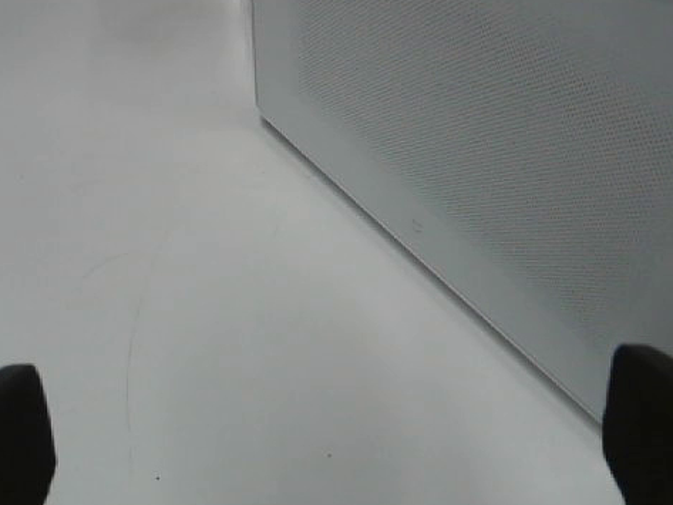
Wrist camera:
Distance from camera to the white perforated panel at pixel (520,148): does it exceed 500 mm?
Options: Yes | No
No
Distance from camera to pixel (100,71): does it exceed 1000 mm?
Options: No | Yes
No
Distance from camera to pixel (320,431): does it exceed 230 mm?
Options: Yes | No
Yes
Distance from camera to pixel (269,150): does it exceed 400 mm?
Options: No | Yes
Yes
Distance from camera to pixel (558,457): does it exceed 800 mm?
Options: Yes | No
No
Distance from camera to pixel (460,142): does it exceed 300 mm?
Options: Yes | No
Yes
